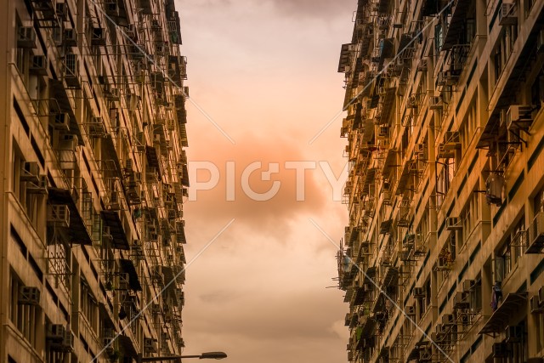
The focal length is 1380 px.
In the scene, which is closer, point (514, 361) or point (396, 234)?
point (514, 361)

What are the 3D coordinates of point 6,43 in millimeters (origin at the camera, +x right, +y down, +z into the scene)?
(-7325, -3797, 38000)

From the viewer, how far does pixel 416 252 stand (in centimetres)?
6588

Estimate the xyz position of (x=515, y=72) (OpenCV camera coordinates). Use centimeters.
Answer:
(736, -329, 4166)

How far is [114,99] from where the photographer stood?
6147 cm

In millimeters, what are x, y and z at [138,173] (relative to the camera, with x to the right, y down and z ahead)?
(-6824, -392, 70688)

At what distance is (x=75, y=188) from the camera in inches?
2021

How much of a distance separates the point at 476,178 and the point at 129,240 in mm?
25585

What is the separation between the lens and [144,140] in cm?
7688

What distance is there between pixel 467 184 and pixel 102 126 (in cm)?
1457

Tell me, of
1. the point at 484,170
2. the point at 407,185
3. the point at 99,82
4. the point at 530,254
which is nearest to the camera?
the point at 530,254

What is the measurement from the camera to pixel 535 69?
40.7 m

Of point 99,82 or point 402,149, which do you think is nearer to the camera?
point 99,82

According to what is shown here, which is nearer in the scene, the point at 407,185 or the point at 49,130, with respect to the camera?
the point at 49,130

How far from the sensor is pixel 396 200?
7644cm

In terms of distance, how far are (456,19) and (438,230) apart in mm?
12484

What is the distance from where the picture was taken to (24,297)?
133 feet

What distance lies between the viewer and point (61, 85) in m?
44.7

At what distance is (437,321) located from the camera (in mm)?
61250

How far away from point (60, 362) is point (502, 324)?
15.6m

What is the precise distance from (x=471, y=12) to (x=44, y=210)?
18.1 meters

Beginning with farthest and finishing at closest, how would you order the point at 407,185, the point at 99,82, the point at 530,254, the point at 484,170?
the point at 407,185 > the point at 99,82 > the point at 484,170 > the point at 530,254

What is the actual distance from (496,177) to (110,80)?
22.4 metres
